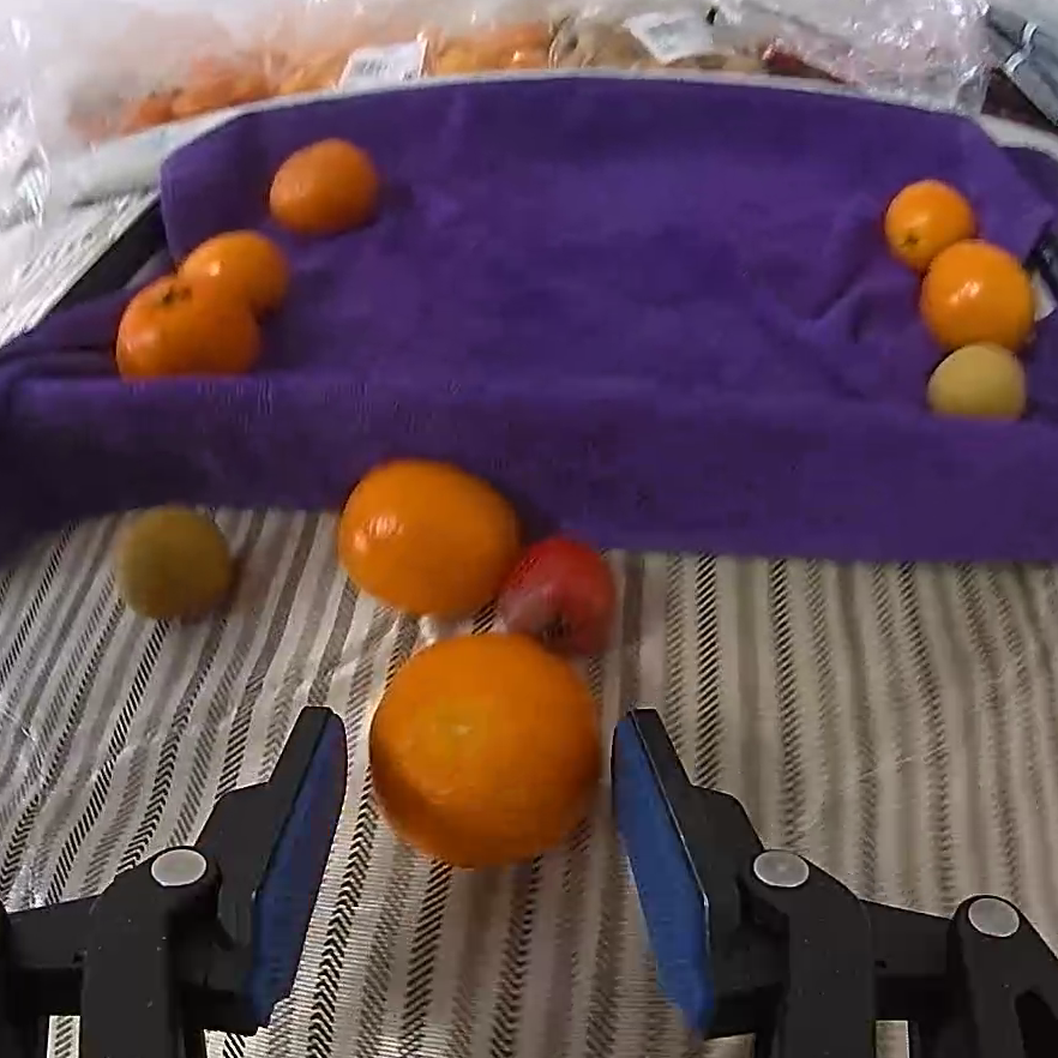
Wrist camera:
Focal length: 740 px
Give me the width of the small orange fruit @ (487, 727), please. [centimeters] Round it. ~4 cm
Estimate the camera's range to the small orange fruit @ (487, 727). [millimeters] ~110 mm
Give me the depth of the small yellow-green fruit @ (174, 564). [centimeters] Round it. ~16 cm
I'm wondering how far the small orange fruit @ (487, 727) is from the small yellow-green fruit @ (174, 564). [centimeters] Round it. ~9 cm
